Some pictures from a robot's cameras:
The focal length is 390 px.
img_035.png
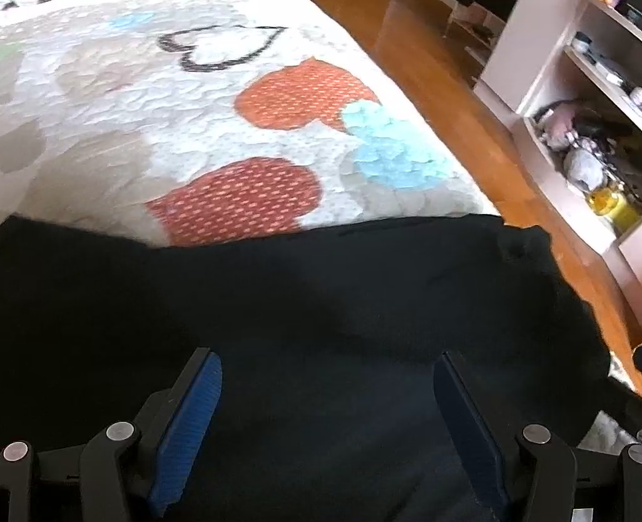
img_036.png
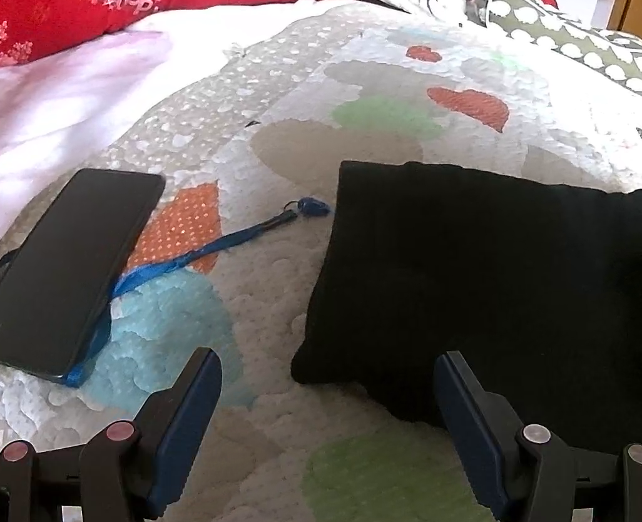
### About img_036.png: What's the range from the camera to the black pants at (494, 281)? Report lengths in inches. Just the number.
6.3

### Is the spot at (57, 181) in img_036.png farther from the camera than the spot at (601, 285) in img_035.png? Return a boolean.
false

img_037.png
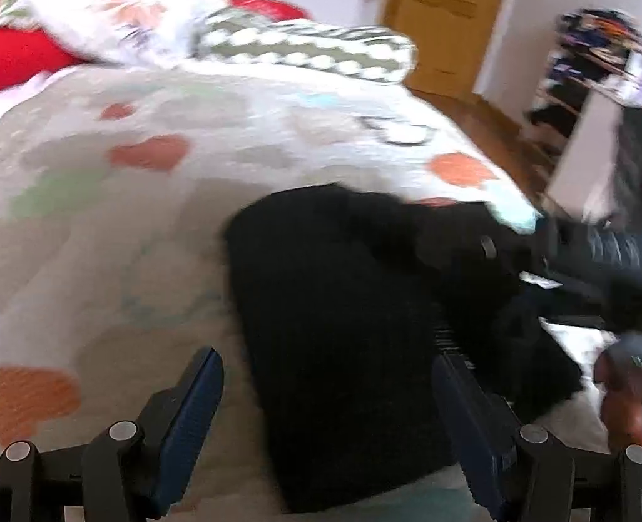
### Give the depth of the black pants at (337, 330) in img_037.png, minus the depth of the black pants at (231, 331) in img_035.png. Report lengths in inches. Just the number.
2.0

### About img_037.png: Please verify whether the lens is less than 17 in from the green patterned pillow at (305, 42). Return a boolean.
false

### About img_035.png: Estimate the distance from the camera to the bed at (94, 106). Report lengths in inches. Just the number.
9.4

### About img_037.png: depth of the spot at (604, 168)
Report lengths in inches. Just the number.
49.0

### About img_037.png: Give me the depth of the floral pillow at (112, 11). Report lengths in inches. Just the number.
20.0

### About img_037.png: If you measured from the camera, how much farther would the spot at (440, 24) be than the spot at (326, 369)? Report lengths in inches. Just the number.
89.8

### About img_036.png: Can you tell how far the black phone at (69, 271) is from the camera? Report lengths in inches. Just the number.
7.2

